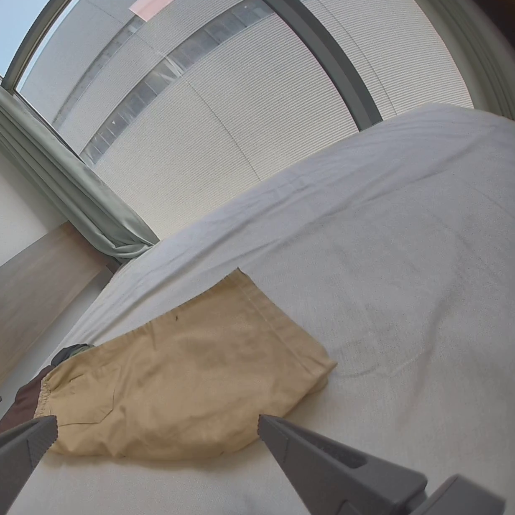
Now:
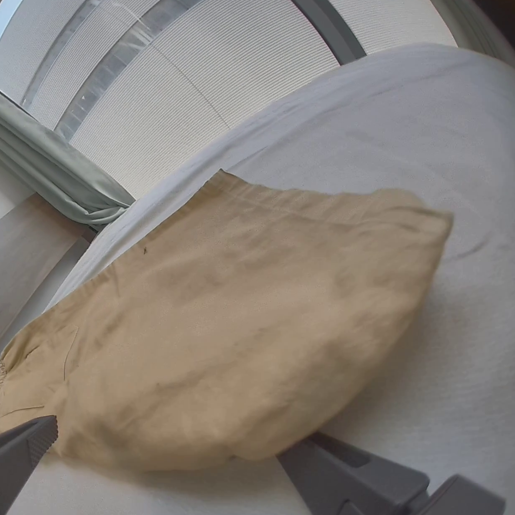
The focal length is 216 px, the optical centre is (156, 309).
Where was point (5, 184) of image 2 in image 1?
[40, 208]
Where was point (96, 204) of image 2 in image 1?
[123, 239]
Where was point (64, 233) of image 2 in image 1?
[90, 262]
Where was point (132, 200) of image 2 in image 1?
[156, 239]
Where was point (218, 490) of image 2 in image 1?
[215, 469]
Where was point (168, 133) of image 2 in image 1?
[195, 183]
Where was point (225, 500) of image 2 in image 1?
[218, 472]
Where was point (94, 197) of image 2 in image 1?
[122, 233]
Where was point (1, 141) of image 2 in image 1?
[41, 168]
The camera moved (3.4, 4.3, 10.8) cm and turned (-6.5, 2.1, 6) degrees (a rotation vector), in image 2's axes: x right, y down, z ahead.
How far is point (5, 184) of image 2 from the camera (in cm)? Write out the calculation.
In image 1: (40, 208)
Lens distortion: too large to triangulate
Estimated depth ≈ 100.7 cm
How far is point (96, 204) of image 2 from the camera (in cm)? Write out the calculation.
In image 1: (123, 239)
Lens distortion: too large to triangulate
Estimated depth ≈ 112.5 cm
